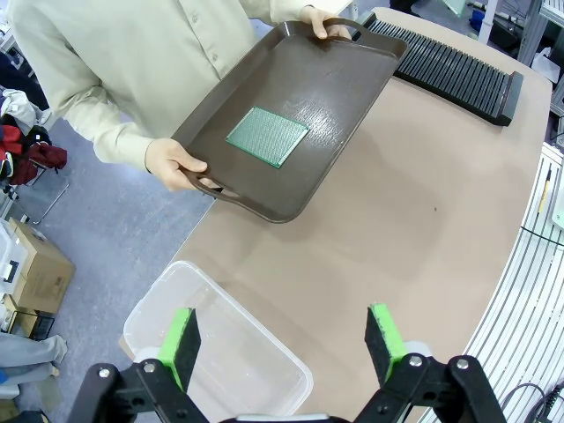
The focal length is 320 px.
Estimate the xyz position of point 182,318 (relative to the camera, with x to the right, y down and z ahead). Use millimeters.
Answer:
(-46, 47, 136)

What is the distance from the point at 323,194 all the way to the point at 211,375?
16.83 inches

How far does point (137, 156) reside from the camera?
0.484m

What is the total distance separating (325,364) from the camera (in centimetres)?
52.7

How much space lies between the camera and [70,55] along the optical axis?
41.7cm

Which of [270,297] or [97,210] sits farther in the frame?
[97,210]

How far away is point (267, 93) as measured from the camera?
0.546 metres

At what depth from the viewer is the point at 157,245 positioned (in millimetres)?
1648

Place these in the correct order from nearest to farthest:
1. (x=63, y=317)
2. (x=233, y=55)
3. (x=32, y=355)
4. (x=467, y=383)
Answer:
(x=467, y=383) < (x=233, y=55) < (x=32, y=355) < (x=63, y=317)

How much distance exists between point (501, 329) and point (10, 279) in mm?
2226

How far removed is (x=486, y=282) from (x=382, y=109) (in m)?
0.436

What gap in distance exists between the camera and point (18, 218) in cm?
204.1

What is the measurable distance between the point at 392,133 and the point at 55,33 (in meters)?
0.691

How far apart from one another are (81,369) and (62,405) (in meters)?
0.351

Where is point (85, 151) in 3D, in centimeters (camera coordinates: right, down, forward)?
(-150.5, -49.6, 208.5)

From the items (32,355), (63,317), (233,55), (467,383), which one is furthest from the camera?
(63,317)

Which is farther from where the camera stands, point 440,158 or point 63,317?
point 63,317

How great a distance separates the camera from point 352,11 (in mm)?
1070

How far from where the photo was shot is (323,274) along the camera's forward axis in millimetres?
584

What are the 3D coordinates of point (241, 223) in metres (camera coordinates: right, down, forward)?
(-0.086, 0.015, 0.655)

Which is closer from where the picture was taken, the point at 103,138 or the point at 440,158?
the point at 103,138

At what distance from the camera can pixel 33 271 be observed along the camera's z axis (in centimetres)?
140.4

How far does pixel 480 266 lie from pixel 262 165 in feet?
1.466
